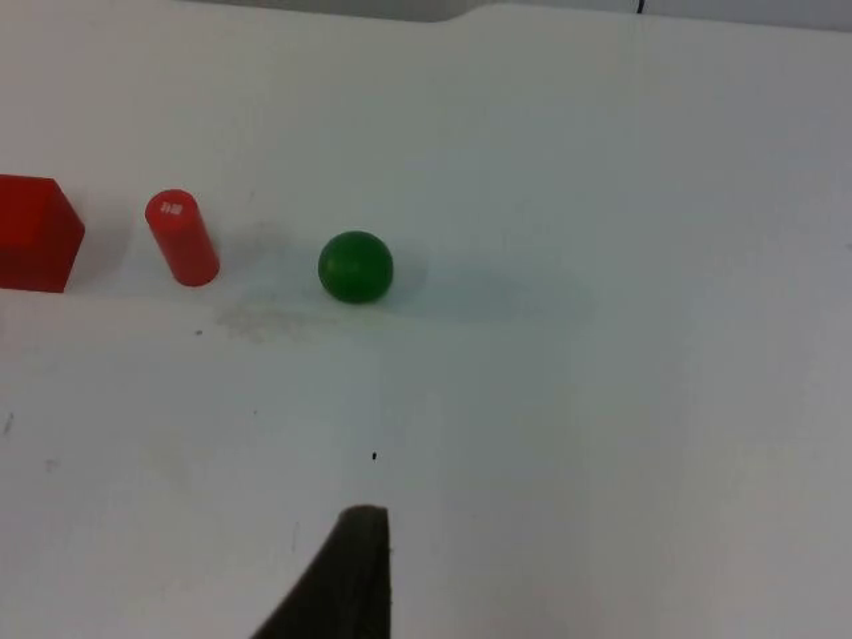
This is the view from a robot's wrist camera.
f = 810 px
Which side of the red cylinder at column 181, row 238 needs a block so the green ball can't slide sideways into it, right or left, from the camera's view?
Right.
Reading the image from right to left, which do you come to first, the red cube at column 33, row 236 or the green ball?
The green ball.
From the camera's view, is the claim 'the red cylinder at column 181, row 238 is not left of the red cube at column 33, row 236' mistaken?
No.
